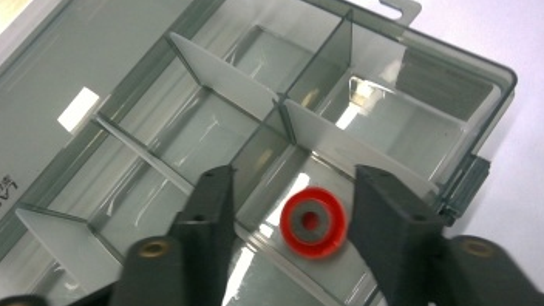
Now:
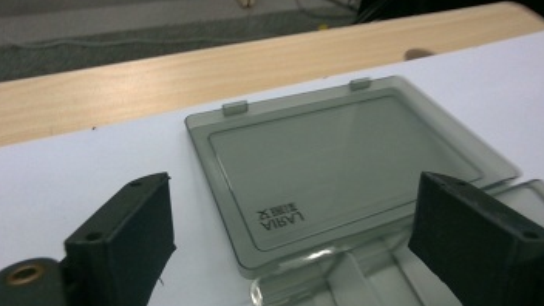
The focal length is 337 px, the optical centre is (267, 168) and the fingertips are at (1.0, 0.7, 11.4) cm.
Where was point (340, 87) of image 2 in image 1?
out of view
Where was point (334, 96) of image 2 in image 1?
[44, 9]
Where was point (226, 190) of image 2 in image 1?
out of view
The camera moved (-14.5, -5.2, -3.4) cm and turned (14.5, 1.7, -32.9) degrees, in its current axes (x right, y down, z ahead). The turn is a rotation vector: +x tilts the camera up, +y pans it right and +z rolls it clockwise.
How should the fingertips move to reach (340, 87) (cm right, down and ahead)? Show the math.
Same point in image 1: out of view, so can't triangulate
Estimated depth ≈ 29.5 cm
Right of the camera = (x - centre x) × depth / focal length = (340 - 267) × 29.5 / 337 = 6.4 cm
Down from the camera = (y - centre y) × depth / focal length = (87 - 168) × 29.5 / 337 = -7.1 cm
From the fingertips = (right, down, depth) - fingertips = (6.4, -7.1, 29.5) - (1.0, 0.7, 11.4) = (5.4, -7.8, 18.1) cm
Between the fingers? no
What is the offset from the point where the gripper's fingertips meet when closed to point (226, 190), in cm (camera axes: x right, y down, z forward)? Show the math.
Same point in image 1: out of view, so can't triangulate
Estimated depth ≈ 22.8 cm
Right of the camera = (x - centre x) × depth / focal length = (226 - 267) × 22.8 / 337 = -2.8 cm
Down from the camera = (y - centre y) × depth / focal length = (190 - 168) × 22.8 / 337 = 1.5 cm
From the fingertips = (right, down, depth) - fingertips = (-2.8, 1.5, 22.8) - (1.0, 0.7, 11.4) = (-3.8, 0.8, 11.4) cm
Between the fingers? no
